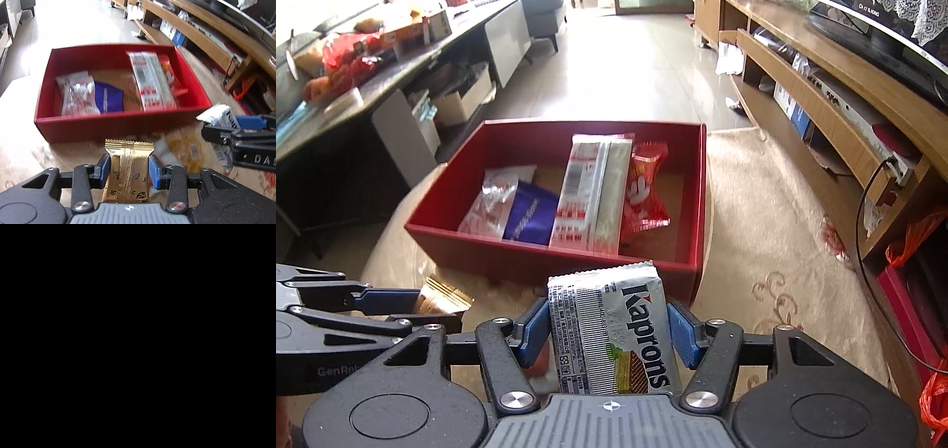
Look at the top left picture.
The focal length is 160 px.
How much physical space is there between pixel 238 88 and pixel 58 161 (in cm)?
64.8

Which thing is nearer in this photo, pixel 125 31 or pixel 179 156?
pixel 179 156

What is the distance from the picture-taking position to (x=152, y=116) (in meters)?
0.230

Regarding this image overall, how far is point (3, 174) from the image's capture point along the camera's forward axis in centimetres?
18.1

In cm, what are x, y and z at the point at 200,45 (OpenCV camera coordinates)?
(25.4, -27.1, 58.4)

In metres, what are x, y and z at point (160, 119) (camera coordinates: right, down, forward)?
(0.034, 0.011, 0.241)

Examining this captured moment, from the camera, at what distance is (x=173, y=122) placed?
262mm

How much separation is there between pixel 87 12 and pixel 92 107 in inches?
57.23

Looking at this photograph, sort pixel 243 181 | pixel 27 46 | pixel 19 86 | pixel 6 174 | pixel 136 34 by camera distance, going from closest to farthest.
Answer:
pixel 6 174
pixel 243 181
pixel 19 86
pixel 27 46
pixel 136 34

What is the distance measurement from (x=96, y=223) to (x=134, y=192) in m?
0.090

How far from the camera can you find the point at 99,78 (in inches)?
13.13

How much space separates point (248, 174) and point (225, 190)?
300 millimetres

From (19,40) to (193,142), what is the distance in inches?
49.71

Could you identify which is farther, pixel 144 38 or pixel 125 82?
pixel 144 38

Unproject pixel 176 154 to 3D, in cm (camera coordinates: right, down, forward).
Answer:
(5.9, 6.4, 23.6)

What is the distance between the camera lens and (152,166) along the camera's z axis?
11.8 cm

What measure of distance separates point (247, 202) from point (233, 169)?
27.5 cm

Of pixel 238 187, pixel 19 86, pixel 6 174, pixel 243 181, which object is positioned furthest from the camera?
pixel 19 86

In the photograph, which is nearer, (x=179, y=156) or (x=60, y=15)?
(x=179, y=156)

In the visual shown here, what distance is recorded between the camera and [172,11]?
27.38 inches

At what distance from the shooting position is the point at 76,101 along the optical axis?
0.249 m

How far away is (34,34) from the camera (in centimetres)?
92.2

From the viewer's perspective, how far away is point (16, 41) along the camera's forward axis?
84.0cm
